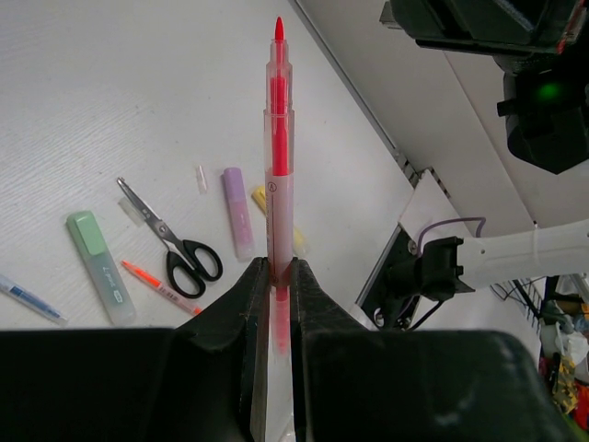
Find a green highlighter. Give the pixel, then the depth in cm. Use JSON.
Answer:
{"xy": [101, 267], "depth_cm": 34.8}

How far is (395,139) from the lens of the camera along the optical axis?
0.794 metres

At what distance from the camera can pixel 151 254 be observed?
0.393 meters

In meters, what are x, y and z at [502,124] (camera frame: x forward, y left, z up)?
(0.674, -0.389, 0.191)

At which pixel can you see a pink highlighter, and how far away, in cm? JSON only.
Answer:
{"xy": [237, 212], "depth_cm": 46.1}

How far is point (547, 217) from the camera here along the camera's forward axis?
2.455 ft

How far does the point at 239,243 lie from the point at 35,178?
8.82 inches

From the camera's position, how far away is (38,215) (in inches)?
13.21

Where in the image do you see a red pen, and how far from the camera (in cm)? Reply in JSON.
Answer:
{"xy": [279, 138], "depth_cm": 11.4}

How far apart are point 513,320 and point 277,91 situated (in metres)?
1.007

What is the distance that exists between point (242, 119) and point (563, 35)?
43.1cm

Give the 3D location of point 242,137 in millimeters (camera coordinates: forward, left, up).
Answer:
(504, 77, 124)

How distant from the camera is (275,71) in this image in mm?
104

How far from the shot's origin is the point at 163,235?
1.322ft

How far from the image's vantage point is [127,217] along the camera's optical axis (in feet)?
1.264

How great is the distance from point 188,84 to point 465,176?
0.598 meters

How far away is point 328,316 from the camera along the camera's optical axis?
0.282 feet

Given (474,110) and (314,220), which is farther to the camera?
(474,110)

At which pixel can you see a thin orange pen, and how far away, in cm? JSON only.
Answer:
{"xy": [161, 287], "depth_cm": 38.7}

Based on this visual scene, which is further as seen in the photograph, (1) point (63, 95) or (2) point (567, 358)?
(2) point (567, 358)

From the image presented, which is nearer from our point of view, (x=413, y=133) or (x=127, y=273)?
(x=127, y=273)
